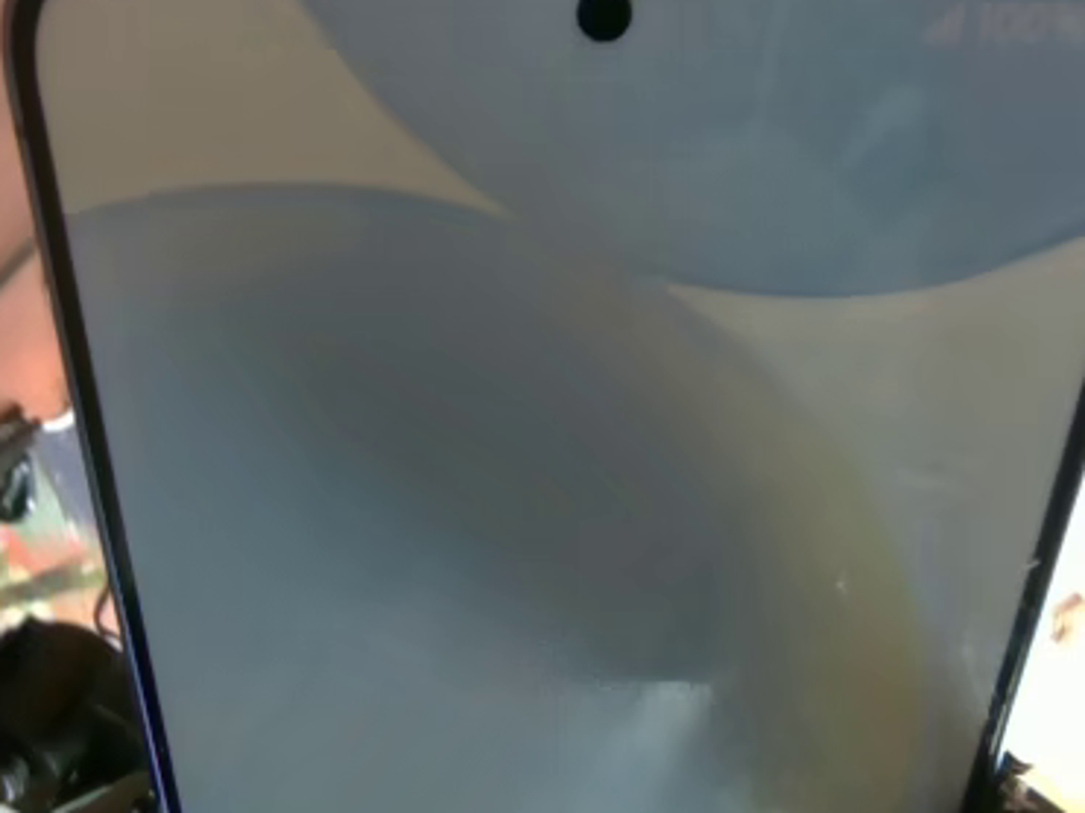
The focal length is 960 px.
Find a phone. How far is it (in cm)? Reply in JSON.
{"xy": [598, 264], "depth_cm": 6.7}
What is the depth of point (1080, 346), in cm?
6.7
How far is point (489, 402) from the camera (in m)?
0.071
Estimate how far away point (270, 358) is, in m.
0.070
